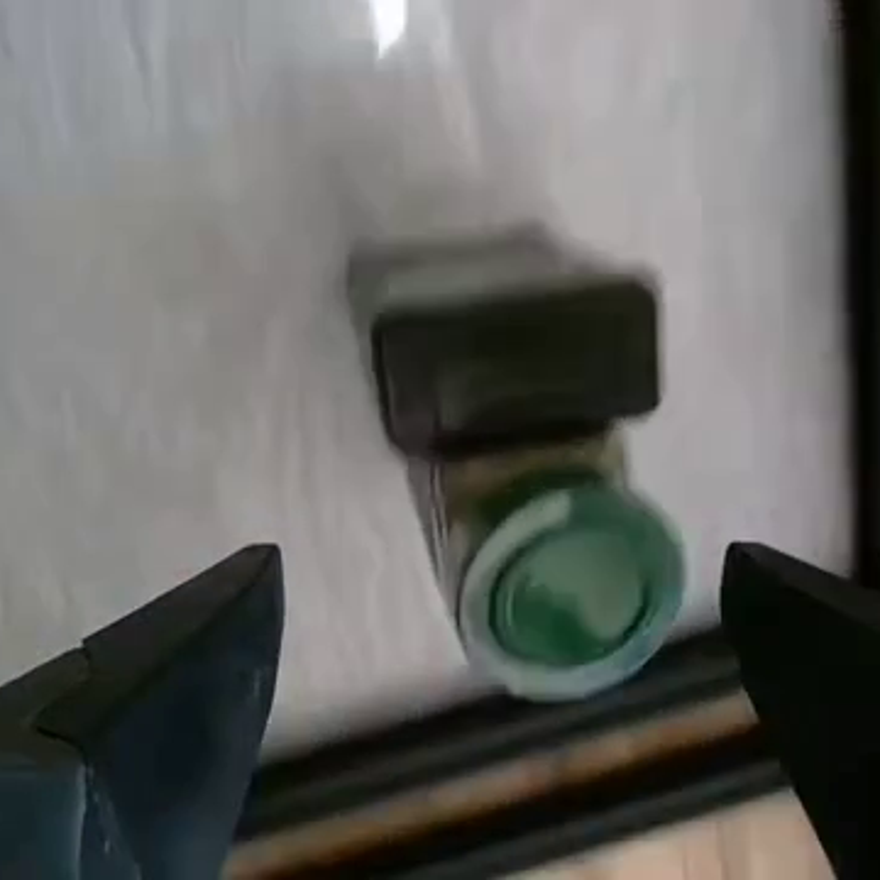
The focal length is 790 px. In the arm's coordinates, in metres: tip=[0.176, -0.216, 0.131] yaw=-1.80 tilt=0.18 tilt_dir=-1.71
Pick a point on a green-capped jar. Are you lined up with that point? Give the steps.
Green-capped jar: pixel (563, 580)
Spot straight below the gripper: (447, 453)
Error right in the picture ≈ 0.018 m
Error up in the picture ≈ -0.018 m
Picture right, in the arm's axes = (cos(yaw), sin(yaw)) = (cos(-1.80), sin(-1.80)) = (-0.227, -0.974)
Picture up, in the arm's axes = (-sin(yaw), cos(yaw)) = (0.974, -0.227)
Move = error right × picture right + error up × picture up = 0.018 × (-0.227, -0.974) + (-0.018) × (0.974, -0.227) = (-0.022, -0.013) m
Target = tip + move = (0.176, -0.216) + (-0.022, -0.013) = (0.154, -0.229) m
Distance to move = √((-0.022)² + (-0.013)²) = 0.026 m
Lined up (within 0.02 m)? 0.026 ≥ 0.02, so no
